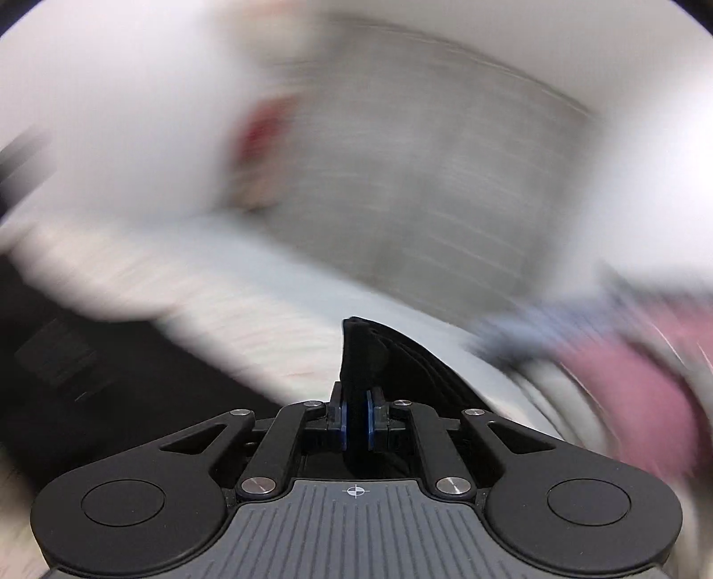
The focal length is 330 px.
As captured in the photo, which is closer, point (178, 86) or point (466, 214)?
point (178, 86)

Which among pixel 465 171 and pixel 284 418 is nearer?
pixel 284 418

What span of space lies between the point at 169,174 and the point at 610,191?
9.179 ft

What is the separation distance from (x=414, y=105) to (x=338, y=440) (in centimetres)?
256.7

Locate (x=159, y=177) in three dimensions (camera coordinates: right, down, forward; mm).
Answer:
(-1178, -782, 1604)

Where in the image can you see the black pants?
[379, 352]

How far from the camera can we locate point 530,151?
2.049m

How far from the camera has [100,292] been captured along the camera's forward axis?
391mm

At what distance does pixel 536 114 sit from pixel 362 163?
143.9 cm

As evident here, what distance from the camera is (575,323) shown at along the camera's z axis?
959 mm

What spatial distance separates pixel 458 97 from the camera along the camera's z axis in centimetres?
204.3

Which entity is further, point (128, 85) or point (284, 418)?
point (128, 85)

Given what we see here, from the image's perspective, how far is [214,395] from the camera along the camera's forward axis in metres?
0.308

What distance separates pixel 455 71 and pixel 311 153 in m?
1.306

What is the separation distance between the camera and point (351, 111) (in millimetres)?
2174

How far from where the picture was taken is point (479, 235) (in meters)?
2.223

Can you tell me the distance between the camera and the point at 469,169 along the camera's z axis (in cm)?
214.9

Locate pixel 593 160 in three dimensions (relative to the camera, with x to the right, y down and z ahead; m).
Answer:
(1.789, -1.144, 1.893)
